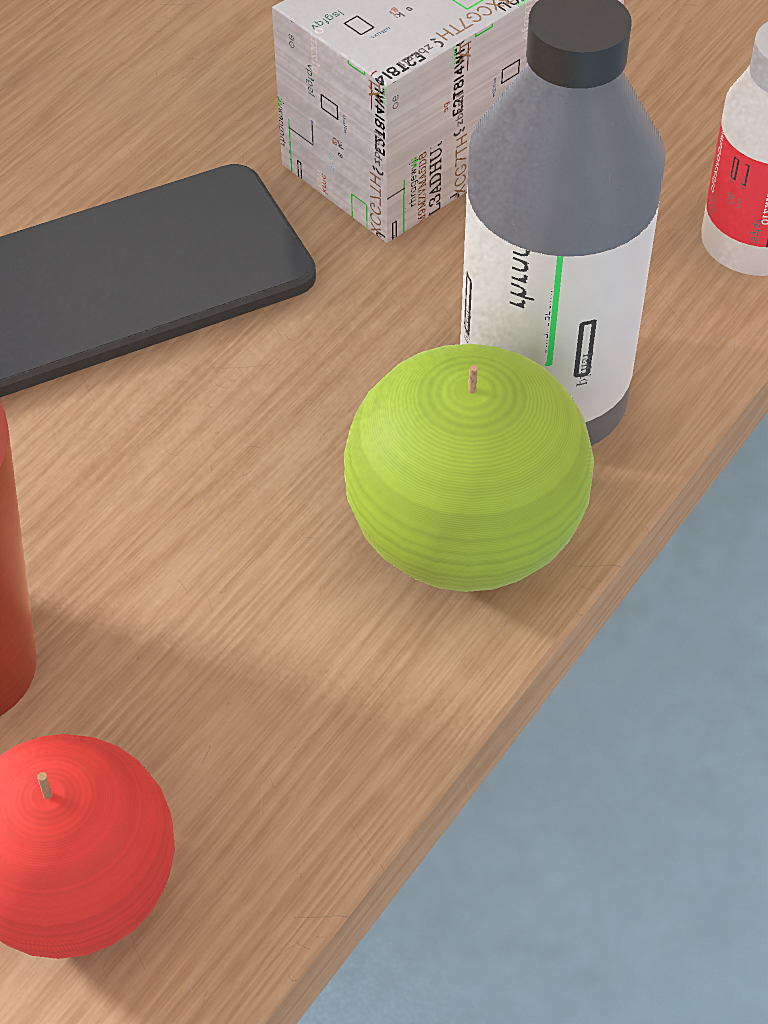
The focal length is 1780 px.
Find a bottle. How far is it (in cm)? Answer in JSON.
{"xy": [565, 209], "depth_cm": 53.8}
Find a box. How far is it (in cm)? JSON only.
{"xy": [391, 97], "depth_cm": 63.9}
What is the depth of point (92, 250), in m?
0.680
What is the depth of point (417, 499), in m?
0.542
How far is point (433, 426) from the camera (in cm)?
54.2
